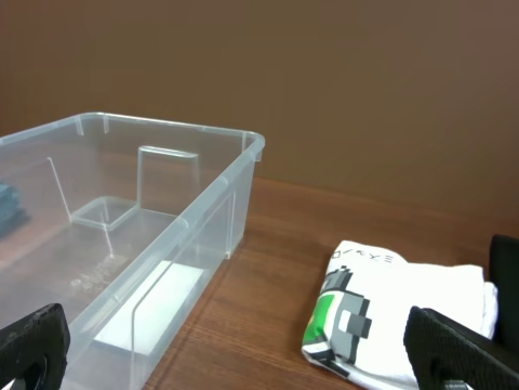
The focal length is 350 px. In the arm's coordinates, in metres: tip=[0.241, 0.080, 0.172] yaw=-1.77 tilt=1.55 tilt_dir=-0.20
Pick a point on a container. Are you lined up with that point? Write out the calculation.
Container: at (112, 245)
Where the gripper would land if it went straight down: below the picture
Error right in the picture: about -0.158 m
Error up in the picture: about 0.294 m
Picture right, in the arm's axes = (cos(yaw), sin(yaw)) = (cos(-1.77), sin(-1.77)) = (-0.198, -0.980)
Picture up, in the arm's axes = (-sin(yaw), cos(yaw)) = (0.980, -0.198)
Move = error right * picture right + error up * picture up = -0.158 * (-0.198, -0.980) + 0.294 * (0.980, -0.198) = (0.319, 0.097) m
New position = tip + move = (0.241, 0.080) + (0.319, 0.097) = (0.560, 0.177) m
Length of the move = sqrt(0.319^2 + 0.097^2) = 0.333 m
Lined up (within 0.02 m)? 0.333 >= 0.02, so no
